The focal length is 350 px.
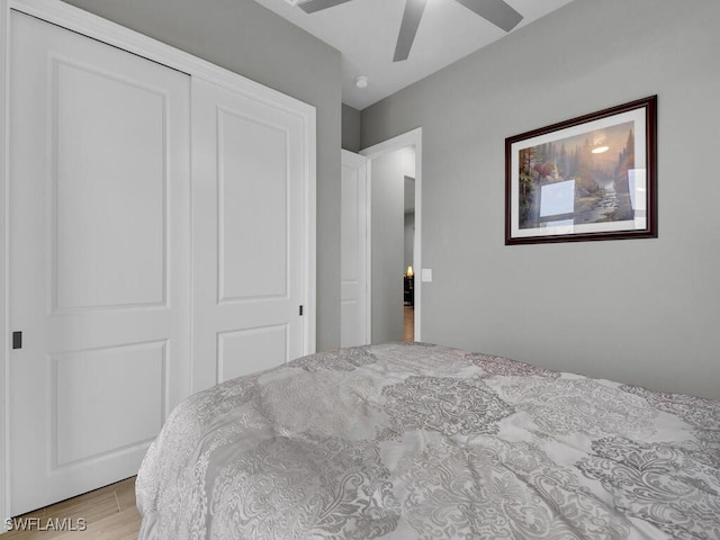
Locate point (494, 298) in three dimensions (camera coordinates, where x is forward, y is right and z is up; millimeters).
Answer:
(2705, 1032, -220)

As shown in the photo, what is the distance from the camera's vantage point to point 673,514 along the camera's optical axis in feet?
1.85

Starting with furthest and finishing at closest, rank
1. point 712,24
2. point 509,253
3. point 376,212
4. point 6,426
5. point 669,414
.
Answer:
point 376,212 → point 509,253 → point 712,24 → point 6,426 → point 669,414

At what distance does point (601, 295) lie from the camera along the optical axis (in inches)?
85.2

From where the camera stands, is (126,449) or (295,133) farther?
(295,133)

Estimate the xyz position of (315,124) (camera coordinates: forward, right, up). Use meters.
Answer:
(2.69, -0.34, 1.11)

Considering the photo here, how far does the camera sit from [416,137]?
129 inches

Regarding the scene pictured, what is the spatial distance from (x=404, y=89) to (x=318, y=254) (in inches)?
74.9

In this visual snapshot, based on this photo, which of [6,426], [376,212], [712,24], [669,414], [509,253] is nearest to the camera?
[669,414]

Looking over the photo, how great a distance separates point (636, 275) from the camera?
79.9 inches

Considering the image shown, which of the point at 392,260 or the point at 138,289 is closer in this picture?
the point at 138,289

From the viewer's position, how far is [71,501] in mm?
1691

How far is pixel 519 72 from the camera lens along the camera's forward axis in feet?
8.42

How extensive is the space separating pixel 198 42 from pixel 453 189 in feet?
6.81

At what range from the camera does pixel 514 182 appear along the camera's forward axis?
8.45 feet

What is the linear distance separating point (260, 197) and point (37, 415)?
63.0 inches

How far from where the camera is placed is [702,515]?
1.84ft

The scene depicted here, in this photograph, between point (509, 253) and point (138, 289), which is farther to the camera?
point (509, 253)

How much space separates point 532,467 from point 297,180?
231 centimetres

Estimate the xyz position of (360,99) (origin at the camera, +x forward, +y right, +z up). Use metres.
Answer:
(3.65, 0.01, 1.77)

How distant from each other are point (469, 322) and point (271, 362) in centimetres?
157

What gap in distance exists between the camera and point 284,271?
2525mm

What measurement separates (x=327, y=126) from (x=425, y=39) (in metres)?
0.97
